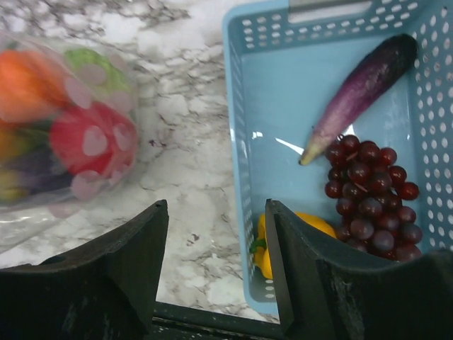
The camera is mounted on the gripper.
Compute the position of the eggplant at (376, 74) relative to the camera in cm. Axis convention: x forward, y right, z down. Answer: (28.2, 15.2, -10.1)
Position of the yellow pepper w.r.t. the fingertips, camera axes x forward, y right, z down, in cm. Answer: (13.7, 3.7, 5.9)
